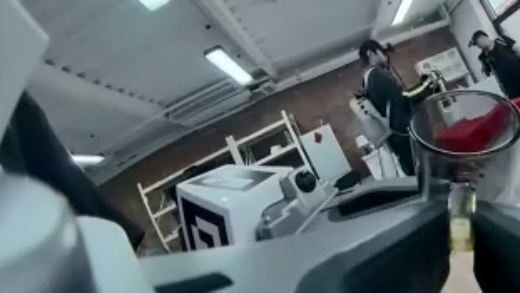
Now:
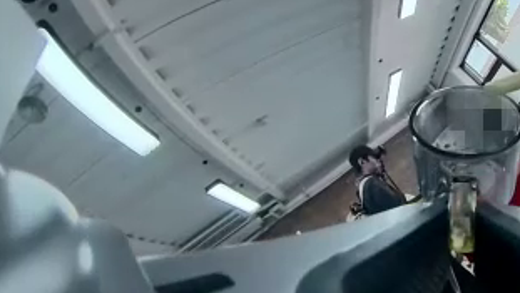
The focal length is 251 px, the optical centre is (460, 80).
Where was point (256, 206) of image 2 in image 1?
[248, 79]
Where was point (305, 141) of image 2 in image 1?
[309, 27]
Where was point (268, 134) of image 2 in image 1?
[275, 12]
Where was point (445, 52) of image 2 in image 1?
out of view
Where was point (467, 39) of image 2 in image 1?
out of view
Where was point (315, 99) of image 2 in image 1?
out of view
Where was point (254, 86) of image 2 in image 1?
out of view
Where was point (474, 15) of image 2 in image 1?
out of view
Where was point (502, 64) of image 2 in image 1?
out of view
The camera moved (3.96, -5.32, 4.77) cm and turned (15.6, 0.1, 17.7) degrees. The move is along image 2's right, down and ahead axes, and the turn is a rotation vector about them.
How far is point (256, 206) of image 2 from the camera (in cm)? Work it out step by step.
Match in image 1: (248, 79)
Lens distortion: too large to triangulate
Depth by eye: about 260.4 cm
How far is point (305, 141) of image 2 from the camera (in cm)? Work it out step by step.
Match in image 1: (309, 27)
Lens distortion: too large to triangulate
Depth by eye: about 330.0 cm
